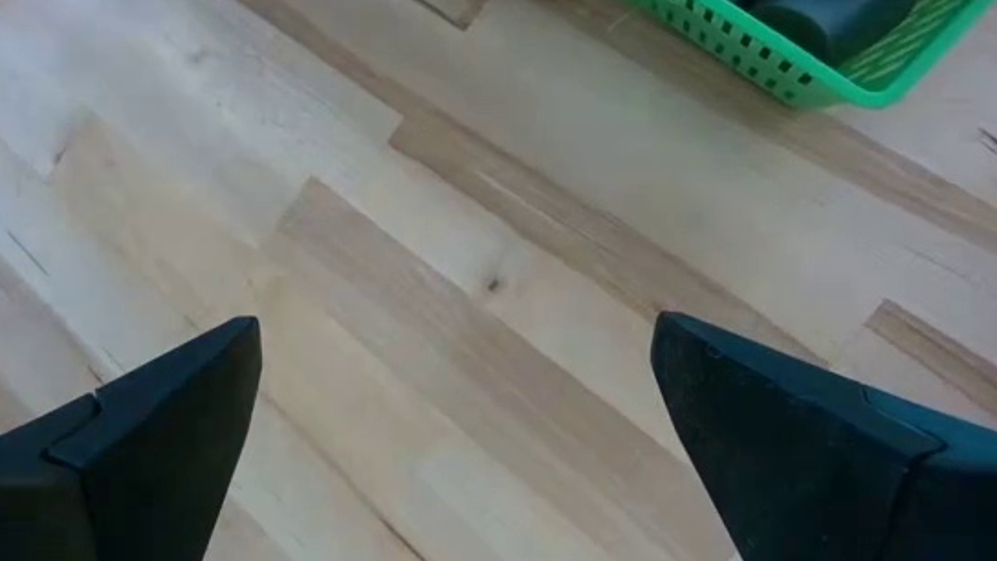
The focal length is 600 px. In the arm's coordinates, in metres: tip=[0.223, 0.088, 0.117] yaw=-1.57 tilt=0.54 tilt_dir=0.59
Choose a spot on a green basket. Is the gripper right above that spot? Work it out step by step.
Green basket: pixel (876, 77)
Spot straight below the gripper: (548, 322)
Error right in the picture ≈ 0.100 m
Error up in the picture ≈ 0.074 m
Picture right, in the arm's axes = (cos(yaw), sin(yaw)) = (cos(-1.57), sin(-1.57)) = (0.001, -1.000)
Picture up, in the arm's axes = (-sin(yaw), cos(yaw)) = (1.000, 0.001)
Move = error right × picture right + error up × picture up = 0.100 × (0.001, -1.000) + 0.074 × (1.000, 0.001) = (0.074, -0.100) m
Target = tip + move = (0.223, 0.088) + (0.074, -0.100) = (0.297, -0.012) m
Distance to move = √(0.074² + (-0.100)²) = 0.124 m
Lined up (within 0.02 m)? 0.124 ≥ 0.02, so no
